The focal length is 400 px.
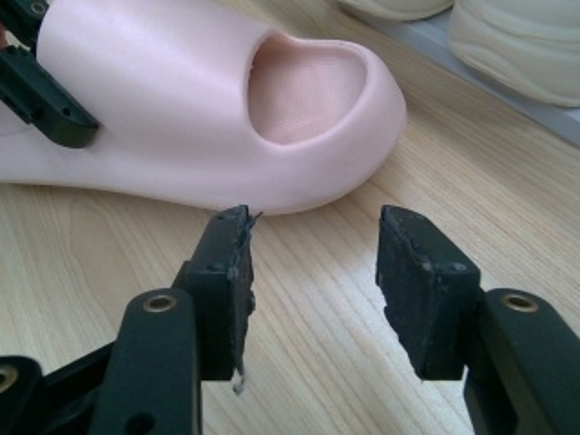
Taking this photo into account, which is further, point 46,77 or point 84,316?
point 84,316

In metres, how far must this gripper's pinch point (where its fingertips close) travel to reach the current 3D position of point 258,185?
0.055

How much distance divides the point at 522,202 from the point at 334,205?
0.081m

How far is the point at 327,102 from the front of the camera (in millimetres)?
173

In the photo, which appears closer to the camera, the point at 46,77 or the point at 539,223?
the point at 46,77

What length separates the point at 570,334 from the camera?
6.2 cm

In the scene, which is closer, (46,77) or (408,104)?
(46,77)

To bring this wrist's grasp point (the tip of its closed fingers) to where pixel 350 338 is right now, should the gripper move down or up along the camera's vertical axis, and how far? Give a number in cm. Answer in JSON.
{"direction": "down", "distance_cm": 4.2}

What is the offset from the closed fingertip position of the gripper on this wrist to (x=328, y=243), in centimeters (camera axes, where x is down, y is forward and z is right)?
(0.5, 6.6, 1.0)

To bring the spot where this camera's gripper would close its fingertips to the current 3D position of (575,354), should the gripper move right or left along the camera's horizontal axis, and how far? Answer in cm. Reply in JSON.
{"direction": "right", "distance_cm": 3.5}

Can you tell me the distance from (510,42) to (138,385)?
178 mm

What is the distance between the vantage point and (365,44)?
0.234 m

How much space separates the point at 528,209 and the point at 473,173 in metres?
0.027

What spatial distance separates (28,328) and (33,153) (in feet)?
0.278

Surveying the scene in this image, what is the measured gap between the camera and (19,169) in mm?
197

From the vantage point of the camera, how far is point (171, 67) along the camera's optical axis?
14.5cm

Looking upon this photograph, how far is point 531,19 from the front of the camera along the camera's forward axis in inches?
5.87

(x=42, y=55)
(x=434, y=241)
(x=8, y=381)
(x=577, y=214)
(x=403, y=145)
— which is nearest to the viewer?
(x=8, y=381)

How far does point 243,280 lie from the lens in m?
0.086

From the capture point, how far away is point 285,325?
16.5cm

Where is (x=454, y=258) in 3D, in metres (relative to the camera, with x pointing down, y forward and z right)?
(0.008, 0.076, 0.031)

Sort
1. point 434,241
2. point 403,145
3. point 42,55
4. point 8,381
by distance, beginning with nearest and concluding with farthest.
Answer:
point 8,381 < point 434,241 < point 42,55 < point 403,145

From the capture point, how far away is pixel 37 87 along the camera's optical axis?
0.465 feet

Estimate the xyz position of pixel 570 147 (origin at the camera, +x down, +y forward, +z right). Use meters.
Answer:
(-0.032, 0.179, 0.127)

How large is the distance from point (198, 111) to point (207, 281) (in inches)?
3.62

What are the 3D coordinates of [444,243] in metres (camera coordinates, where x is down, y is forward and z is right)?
(0.005, 0.082, 0.032)

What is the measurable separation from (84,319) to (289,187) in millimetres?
116
